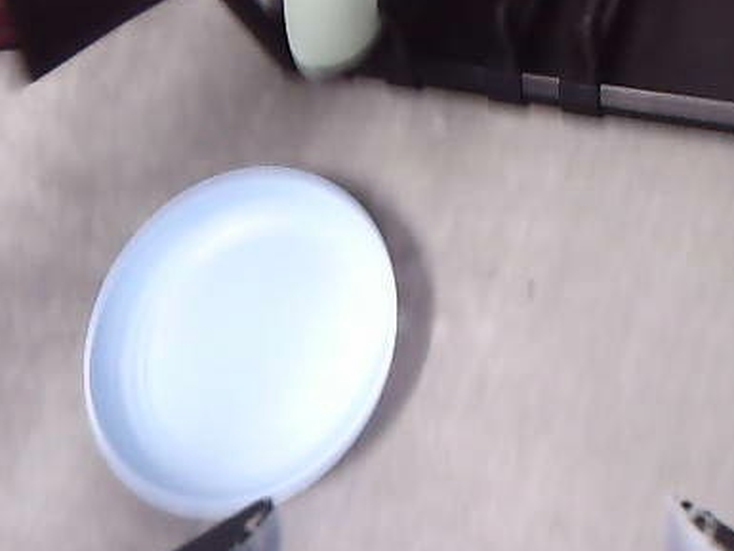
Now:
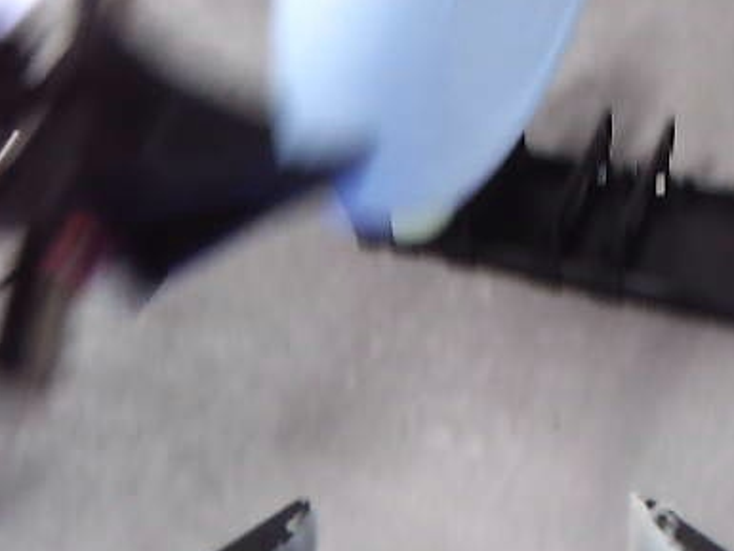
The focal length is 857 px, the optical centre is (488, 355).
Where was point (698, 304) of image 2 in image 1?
[697, 119]
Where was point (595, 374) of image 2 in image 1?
[574, 225]
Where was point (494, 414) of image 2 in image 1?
[457, 287]
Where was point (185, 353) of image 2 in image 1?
[103, 239]
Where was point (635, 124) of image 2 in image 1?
out of view
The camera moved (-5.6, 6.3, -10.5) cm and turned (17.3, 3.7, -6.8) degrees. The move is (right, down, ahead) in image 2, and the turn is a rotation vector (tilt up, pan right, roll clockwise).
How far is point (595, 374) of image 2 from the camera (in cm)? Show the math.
Match in image 1: (574, 225)
Lens distortion: small
Without the rotation = (574, 225) rotated by (-17.3, -3.7, 6.8) degrees = (517, 493)
Disparity in y = 493 - 374 = 119 px
Pixels from centre = 493 - 355 = 138 px
Depth = (focal length * move down - pixels from centre * move ahead) / disparity = (857 * 6.3 - 138 * (-10.5)) / 119 = (5399.1 - (-1449)) / 119 = 6848.1 / 119 = 57.5 cm
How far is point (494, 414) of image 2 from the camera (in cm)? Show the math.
Match in image 1: (457, 287)
Lens distortion: small
Without the rotation = (457, 287) rotated by (-17.3, -3.7, 6.8) degrees = (393, 542)
Disparity in y = 542 - 414 = 128 px
Pixels from centre = 542 - 355 = 187 px
Depth = (focal length * move down - pixels from centre * move ahead) / disparity = (857 * 6.3 - 187 * (-10.5)) / 128 = (5399.1 - (-1963.5)) / 128 = 7362.6 / 128 = 57.5 cm
